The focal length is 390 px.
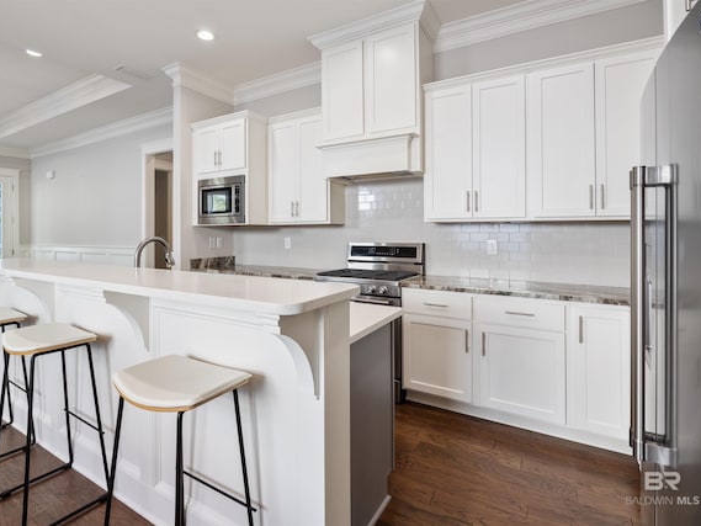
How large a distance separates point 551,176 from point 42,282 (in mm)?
3028

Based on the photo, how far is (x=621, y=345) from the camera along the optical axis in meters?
2.18

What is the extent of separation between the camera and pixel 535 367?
2.41 m

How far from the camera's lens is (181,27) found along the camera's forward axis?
2926 mm

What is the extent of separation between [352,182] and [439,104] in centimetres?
106

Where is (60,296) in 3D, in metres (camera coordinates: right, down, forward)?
(-1.54, 0.18, 2.02)

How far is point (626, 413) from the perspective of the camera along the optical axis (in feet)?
7.13

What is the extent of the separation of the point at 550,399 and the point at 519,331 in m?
0.42

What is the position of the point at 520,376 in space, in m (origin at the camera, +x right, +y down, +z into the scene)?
(1.03, 0.69, 2.46)

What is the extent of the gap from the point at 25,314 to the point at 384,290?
7.36 feet

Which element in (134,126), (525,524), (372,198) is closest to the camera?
(525,524)

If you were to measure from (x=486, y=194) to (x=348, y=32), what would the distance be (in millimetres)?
1610

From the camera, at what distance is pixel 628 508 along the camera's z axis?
181 cm

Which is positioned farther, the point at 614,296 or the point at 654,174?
the point at 614,296

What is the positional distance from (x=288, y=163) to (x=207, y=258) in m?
1.33

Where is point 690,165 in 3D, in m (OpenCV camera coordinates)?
(0.63, -0.18, 0.76)

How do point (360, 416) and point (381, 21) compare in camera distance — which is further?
point (381, 21)

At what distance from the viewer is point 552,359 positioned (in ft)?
7.74

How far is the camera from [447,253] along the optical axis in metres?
3.18

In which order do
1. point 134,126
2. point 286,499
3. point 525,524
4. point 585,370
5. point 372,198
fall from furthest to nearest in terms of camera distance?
1. point 134,126
2. point 372,198
3. point 585,370
4. point 525,524
5. point 286,499

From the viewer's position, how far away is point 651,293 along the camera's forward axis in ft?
3.25

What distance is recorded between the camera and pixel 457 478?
6.54ft

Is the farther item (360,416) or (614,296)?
(614,296)
